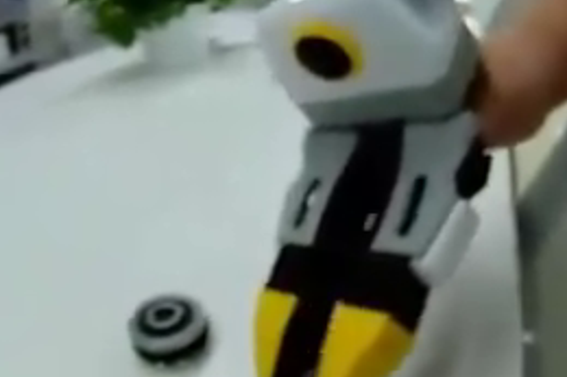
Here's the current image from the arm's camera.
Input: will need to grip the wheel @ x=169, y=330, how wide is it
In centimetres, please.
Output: Roughly 4.1 centimetres.
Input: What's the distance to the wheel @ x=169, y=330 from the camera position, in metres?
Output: Roughly 0.227 metres.
